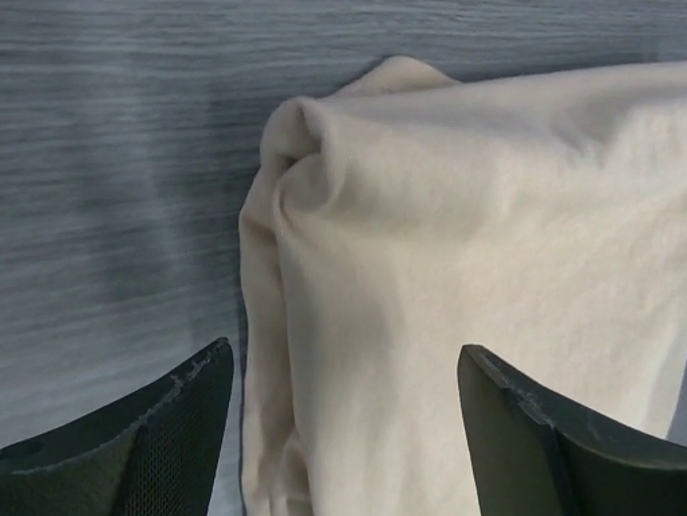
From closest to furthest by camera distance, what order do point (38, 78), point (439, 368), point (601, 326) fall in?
point (38, 78), point (439, 368), point (601, 326)

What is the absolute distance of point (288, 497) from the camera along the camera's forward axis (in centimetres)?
20.9

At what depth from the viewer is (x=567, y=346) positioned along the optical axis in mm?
247

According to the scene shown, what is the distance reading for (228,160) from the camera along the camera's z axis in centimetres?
18.0

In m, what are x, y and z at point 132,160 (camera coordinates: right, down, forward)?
(-0.065, -0.030, 0.167)

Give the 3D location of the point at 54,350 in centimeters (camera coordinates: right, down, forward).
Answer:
(-9.0, 2.9, 16.4)

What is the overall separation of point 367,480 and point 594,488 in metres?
0.156

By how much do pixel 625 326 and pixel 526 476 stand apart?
0.207 metres

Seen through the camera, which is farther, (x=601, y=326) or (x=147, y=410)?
(x=601, y=326)

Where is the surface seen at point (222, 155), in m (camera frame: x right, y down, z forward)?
(-0.040, -0.034, 0.179)

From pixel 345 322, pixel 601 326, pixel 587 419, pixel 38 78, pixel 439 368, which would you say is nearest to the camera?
pixel 587 419

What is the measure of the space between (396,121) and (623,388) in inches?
7.70

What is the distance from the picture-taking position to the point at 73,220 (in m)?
0.162

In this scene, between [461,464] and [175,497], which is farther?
[461,464]

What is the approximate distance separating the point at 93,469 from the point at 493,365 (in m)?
0.085

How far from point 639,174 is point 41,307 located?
227 millimetres

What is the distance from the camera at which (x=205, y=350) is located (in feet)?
0.442

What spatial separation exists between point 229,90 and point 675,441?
36.2cm

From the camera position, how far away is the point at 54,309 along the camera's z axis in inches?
6.41

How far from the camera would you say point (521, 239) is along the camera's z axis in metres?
0.215

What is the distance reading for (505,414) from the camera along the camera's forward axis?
0.100 m

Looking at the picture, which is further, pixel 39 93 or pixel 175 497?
pixel 39 93

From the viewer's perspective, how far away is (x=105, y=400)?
0.174 meters
